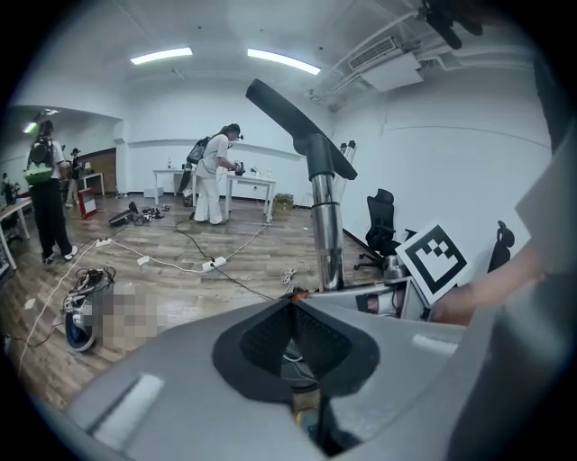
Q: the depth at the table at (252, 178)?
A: Approx. 204 centimetres
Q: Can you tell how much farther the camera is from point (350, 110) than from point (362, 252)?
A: Approx. 38 centimetres
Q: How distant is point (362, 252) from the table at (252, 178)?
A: Approx. 218 centimetres
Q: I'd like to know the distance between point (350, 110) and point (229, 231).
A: Approx. 387 centimetres
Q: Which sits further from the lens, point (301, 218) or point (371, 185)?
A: Point (301, 218)
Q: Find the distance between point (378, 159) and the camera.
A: Approx. 198 centimetres
